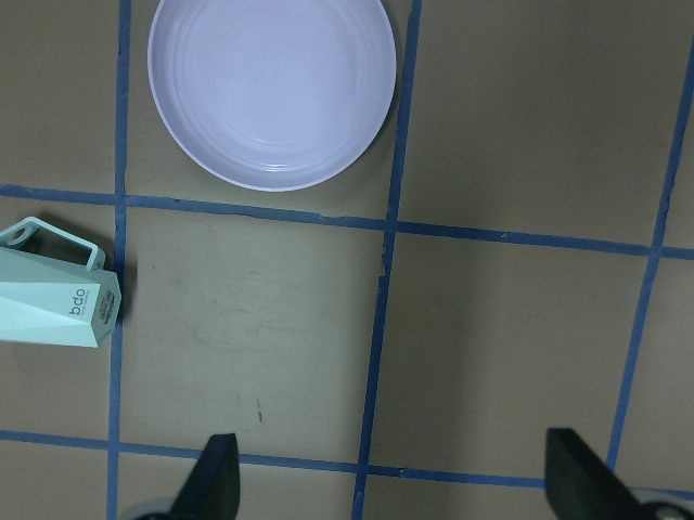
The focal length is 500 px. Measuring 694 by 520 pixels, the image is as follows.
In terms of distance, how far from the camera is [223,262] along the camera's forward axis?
0.458m

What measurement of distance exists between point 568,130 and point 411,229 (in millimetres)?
161

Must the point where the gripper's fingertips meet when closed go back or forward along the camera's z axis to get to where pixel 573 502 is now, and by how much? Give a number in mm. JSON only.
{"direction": "back", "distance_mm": 33}

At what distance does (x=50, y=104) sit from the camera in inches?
17.11

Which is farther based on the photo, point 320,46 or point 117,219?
point 117,219

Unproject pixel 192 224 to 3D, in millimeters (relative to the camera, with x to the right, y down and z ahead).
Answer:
(-142, -34, 452)

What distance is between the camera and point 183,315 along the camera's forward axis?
466 mm

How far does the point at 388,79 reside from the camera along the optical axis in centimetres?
41.0

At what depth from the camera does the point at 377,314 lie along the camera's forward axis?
18.36 inches

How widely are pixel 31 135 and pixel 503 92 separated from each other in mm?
412

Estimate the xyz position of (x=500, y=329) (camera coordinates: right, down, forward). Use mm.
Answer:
(140, 63, 469)

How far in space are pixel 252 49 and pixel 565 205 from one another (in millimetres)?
305

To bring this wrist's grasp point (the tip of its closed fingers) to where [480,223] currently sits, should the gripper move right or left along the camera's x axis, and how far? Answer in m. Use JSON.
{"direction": "right", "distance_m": 0.105}

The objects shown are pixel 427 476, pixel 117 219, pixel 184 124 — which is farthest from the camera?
pixel 427 476

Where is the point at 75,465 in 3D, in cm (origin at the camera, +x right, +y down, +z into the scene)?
(-26.9, 19.9, 49.1)

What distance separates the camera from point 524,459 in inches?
19.33

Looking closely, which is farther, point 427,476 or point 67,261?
point 427,476

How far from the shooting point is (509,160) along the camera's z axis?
0.443 meters

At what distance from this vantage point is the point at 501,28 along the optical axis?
42.5cm

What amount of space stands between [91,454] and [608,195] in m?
0.544

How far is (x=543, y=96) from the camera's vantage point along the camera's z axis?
43.4 cm

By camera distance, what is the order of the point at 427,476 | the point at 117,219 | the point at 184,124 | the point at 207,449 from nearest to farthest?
1. the point at 207,449
2. the point at 184,124
3. the point at 117,219
4. the point at 427,476

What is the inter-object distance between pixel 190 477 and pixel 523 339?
40.3cm

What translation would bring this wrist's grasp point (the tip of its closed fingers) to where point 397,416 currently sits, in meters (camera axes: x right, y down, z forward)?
(0.033, 0.091, 0.323)

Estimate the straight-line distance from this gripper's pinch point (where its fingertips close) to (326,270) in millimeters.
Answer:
305

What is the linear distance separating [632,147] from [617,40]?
92mm

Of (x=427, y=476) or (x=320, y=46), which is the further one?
(x=427, y=476)
